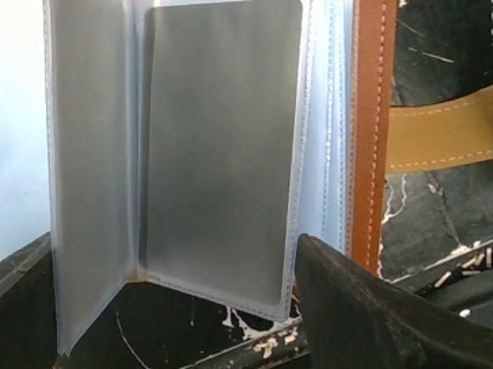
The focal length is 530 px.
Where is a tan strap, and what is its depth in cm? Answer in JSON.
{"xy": [465, 130], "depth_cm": 17.0}
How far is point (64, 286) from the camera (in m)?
0.134
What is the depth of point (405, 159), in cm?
17.4
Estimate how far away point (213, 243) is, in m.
0.158
